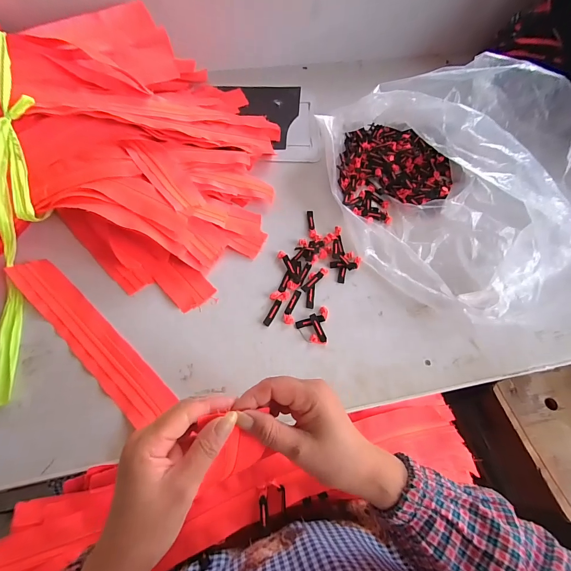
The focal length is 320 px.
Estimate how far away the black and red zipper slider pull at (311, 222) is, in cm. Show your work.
Opposite edges: (308, 210), (313, 237)
Physical size: about 5.1 cm
Size in pixels = sqrt((313 - 308)^2 + (237 - 210)^2) = 27 px
Depth = focal length * physical size / size in pixels = 320 * 5.1 / 27 = 60.4 cm
